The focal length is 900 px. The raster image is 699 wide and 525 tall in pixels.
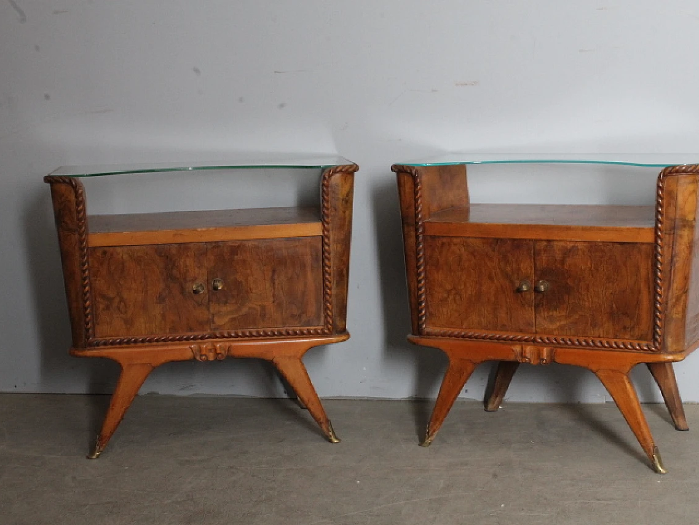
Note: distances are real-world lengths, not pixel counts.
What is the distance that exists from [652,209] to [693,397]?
2.18 feet

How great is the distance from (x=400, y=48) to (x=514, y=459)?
1278mm

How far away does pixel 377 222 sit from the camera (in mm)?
2887

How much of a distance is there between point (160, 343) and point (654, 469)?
137 cm

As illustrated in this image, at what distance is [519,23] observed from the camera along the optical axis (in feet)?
8.77

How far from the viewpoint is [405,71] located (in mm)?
2780

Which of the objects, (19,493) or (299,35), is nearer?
(19,493)

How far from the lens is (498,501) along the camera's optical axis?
2.17 metres

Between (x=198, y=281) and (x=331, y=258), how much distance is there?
371 millimetres

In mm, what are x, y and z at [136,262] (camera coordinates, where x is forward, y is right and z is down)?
(2458, -581, 0)

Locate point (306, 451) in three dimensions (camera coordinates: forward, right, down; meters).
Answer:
(2.54, -0.12, 0.53)

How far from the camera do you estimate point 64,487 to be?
236cm

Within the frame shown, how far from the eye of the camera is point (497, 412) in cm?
281

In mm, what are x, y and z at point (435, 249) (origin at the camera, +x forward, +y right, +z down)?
(2432, 234, -35)

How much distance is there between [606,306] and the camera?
2.27 meters

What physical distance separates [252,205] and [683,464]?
4.95ft

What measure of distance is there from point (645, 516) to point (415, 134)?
1.33m

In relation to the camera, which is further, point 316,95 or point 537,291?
point 316,95

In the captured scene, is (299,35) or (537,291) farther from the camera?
(299,35)

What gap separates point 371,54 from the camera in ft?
9.15

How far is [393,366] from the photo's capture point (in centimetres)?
298
